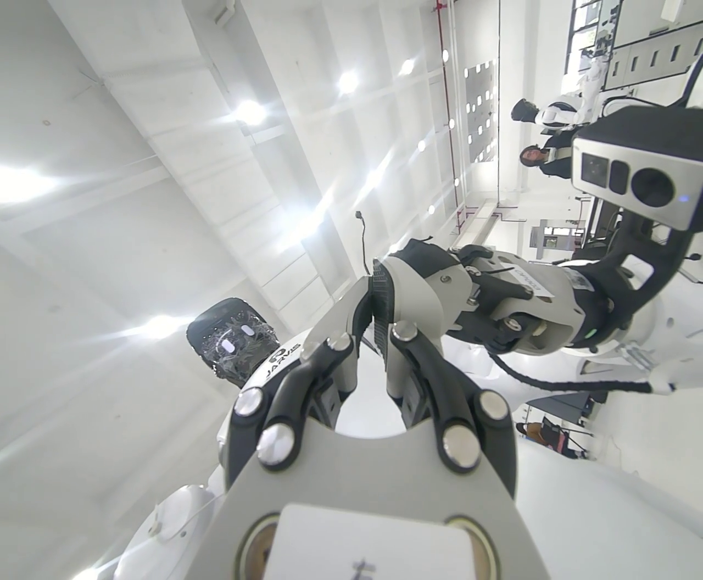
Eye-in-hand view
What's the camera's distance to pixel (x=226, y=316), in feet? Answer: about 2.0 feet
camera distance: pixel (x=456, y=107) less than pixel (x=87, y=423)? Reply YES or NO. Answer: NO
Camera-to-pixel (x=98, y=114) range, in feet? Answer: about 9.3 feet
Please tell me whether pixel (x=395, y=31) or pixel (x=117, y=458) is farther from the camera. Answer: pixel (x=395, y=31)
